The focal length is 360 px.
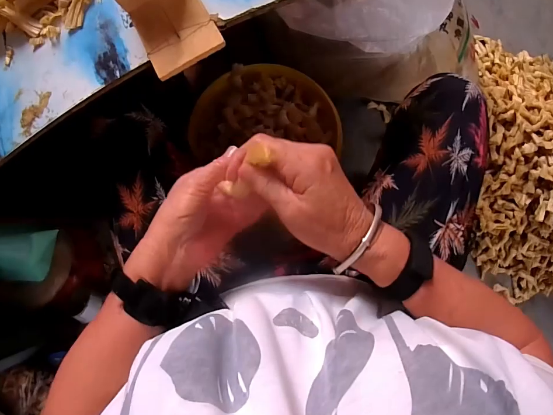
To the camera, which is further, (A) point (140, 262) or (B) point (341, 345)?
(A) point (140, 262)

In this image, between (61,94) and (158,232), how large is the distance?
205mm

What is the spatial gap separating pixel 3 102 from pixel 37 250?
39.2 cm

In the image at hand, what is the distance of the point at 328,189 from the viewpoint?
27.1 cm

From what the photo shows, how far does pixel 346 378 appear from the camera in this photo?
0.660ft

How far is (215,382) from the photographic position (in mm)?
202

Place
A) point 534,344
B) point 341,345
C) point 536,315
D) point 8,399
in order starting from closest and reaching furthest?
1. point 341,345
2. point 534,344
3. point 8,399
4. point 536,315

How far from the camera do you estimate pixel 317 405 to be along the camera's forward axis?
8.03 inches

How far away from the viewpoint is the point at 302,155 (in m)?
0.272

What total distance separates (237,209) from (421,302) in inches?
7.80

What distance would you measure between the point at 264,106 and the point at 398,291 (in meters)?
0.384

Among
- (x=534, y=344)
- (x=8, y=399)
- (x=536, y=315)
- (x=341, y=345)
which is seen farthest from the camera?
(x=536, y=315)

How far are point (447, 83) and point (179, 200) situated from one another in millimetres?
378

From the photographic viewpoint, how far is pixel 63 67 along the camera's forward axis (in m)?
0.338

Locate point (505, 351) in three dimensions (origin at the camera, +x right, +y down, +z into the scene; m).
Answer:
(0.162, 0.094, 0.198)

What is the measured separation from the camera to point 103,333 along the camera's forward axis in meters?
0.277

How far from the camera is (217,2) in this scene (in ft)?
1.082

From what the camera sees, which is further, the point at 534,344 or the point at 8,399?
the point at 8,399

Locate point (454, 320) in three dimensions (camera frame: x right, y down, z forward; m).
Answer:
(0.154, 0.091, 0.269)

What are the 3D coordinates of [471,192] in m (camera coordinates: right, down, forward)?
(0.244, -0.023, 0.403)

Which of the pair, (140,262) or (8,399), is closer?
(140,262)

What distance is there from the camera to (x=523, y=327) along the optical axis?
266mm

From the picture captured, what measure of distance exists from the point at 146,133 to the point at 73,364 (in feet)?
0.896
